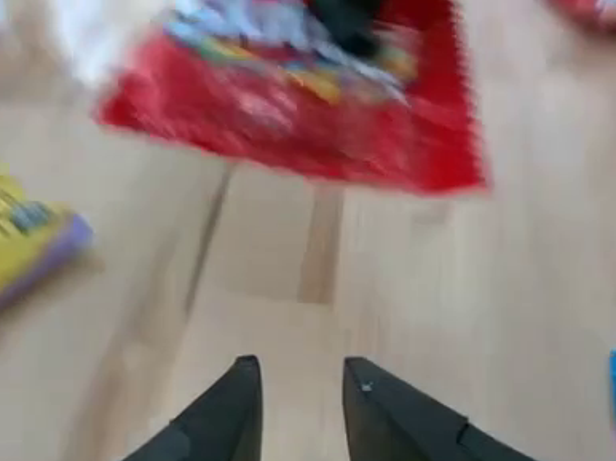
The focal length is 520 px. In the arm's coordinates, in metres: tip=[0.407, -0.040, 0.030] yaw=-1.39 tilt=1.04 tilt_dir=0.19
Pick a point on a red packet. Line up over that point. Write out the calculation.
Red packet: pixel (299, 93)
Spot straight below the gripper: (296, 443)
Offset right in the picture ≈ -0.001 m
Offset up in the picture ≈ 0.045 m
Picture right, in the arm's axes = (cos(yaw), sin(yaw)) = (cos(-1.39), sin(-1.39)) = (0.180, -0.984)
Picture up, in the arm's axes = (-sin(yaw), cos(yaw)) = (0.984, 0.180)
Move = offset right × picture right + offset up × picture up = -0.001 × (0.180, -0.984) + 0.045 × (0.984, 0.180) = (0.044, 0.009) m
New position = tip + move = (0.407, -0.040) + (0.044, 0.009) = (0.451, -0.031) m
Length of the move = √(0.044² + 0.009²) = 0.045 m
Already lined up (within 0.02 m)? 0.045 ≥ 0.02, so no
